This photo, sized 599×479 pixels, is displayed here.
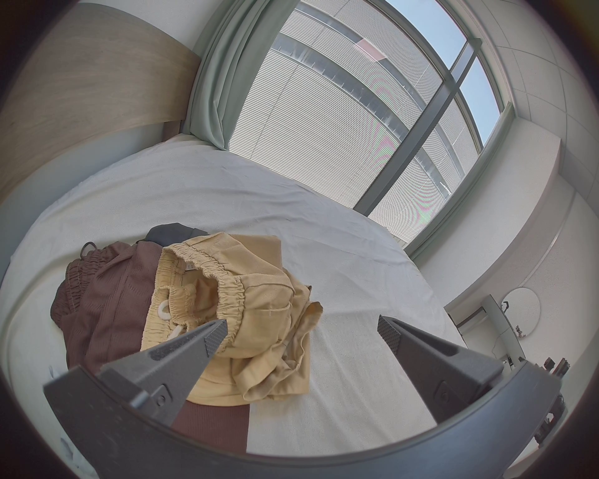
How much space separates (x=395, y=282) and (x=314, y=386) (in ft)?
2.157

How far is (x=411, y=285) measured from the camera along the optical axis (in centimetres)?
81.7

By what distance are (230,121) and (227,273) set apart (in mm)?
1036

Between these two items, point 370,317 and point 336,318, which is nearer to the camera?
point 336,318

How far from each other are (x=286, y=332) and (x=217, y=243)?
0.559ft

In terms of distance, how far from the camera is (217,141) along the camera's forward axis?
2.682 ft

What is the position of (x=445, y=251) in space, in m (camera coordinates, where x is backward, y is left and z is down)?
(-1.533, -1.761, 0.143)

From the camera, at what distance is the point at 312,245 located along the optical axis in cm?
57.4

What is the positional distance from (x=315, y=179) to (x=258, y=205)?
84.2 centimetres

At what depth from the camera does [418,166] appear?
1.229 metres

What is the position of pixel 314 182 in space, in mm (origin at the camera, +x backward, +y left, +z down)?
(-1300, -128, -481)

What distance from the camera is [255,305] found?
0.164 m

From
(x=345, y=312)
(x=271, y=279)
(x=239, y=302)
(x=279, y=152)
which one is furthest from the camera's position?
(x=279, y=152)

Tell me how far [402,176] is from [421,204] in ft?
1.682

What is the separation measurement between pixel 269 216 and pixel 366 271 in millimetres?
448

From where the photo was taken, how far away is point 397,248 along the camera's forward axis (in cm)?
127.8

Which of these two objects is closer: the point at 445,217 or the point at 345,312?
the point at 345,312

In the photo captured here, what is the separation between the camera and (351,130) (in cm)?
106.0

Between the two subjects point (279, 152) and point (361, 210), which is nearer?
point (279, 152)

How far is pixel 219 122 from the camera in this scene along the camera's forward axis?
75.4cm

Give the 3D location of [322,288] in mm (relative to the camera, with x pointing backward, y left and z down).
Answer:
(-433, -63, 133)

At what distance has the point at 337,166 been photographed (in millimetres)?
1245

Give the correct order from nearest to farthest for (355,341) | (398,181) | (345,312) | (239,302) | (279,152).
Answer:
(239,302) < (355,341) < (345,312) < (279,152) < (398,181)
